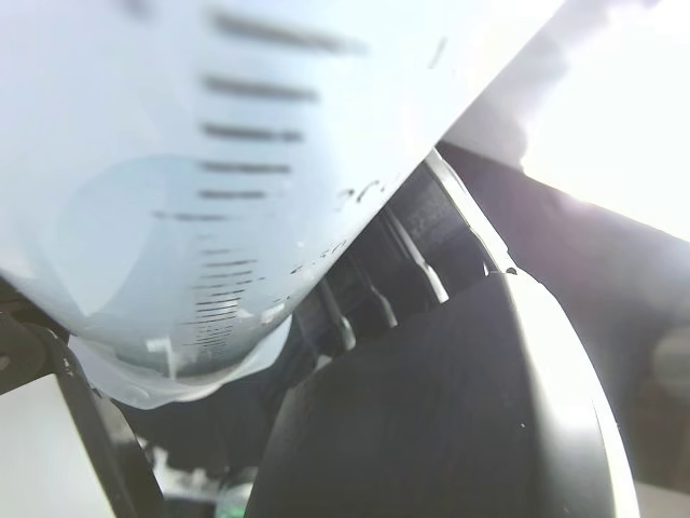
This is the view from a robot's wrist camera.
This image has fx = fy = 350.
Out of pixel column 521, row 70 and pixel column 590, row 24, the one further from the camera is pixel column 521, row 70.
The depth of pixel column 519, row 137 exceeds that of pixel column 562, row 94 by 6.4 cm.
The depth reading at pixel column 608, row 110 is 37.6 cm.
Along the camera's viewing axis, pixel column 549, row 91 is 38.2 cm out.
